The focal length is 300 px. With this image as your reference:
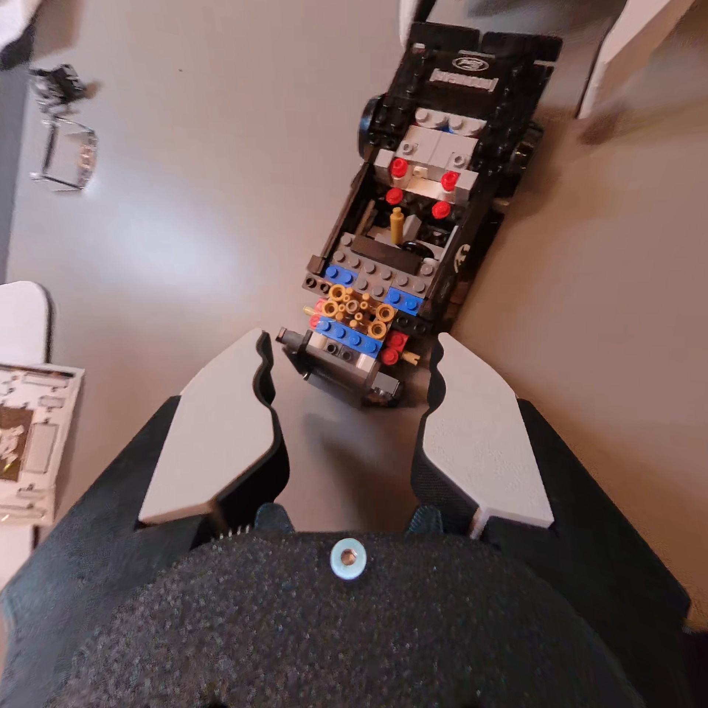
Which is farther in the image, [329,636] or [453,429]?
[453,429]

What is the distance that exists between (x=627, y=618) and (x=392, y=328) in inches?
4.09

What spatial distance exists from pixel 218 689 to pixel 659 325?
17.7cm

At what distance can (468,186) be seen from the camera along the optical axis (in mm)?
123

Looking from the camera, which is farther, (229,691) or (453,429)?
(453,429)

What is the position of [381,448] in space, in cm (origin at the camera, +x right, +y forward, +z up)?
(1.4, 14.9, -4.8)

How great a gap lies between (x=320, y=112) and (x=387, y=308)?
0.450ft

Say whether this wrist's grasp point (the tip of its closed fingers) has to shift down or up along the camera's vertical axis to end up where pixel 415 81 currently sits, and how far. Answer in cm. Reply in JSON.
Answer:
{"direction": "up", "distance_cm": 11.3}

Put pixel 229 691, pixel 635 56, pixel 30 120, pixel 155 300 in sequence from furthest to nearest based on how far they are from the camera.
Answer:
pixel 30 120 > pixel 155 300 > pixel 635 56 > pixel 229 691

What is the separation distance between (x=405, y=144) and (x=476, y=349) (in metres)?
0.099

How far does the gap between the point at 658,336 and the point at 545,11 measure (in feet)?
0.553

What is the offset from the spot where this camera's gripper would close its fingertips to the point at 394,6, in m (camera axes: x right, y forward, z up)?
(0.024, 0.028, 0.191)

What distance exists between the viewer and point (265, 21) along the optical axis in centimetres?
19.5

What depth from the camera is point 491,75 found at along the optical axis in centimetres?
12.5

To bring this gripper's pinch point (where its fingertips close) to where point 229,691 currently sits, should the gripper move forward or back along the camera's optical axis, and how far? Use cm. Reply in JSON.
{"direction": "back", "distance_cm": 10.7}

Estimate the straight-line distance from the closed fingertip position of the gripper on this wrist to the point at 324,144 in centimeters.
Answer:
11.9

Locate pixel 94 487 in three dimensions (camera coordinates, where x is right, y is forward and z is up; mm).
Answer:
(-55, 62, -28)

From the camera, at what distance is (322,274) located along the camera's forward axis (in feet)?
0.462

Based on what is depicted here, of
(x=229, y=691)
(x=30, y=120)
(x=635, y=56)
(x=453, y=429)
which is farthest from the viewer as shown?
(x=30, y=120)

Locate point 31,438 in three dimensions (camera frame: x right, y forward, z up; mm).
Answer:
(-216, 199, -56)

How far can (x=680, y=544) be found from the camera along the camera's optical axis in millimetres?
115

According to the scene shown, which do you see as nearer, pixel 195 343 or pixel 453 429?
pixel 453 429

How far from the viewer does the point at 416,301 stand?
0.127 m

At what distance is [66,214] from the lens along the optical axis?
8.94 inches

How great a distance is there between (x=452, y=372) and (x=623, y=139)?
0.141 metres

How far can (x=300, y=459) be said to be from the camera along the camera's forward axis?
0.159 m

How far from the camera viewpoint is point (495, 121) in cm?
12.1
